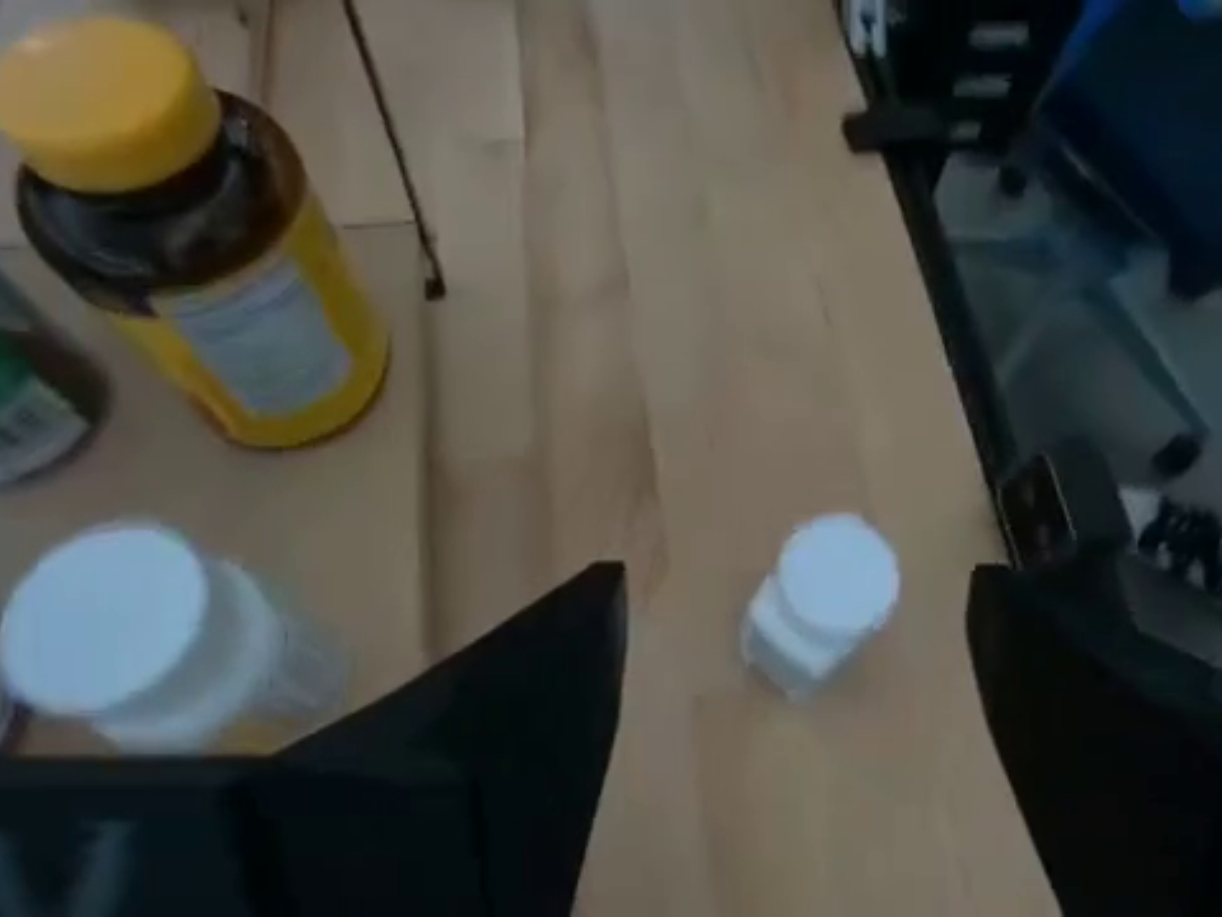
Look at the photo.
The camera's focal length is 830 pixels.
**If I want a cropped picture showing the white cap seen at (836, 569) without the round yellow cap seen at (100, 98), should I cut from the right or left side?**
left

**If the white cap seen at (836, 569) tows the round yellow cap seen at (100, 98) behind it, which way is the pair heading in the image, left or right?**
right

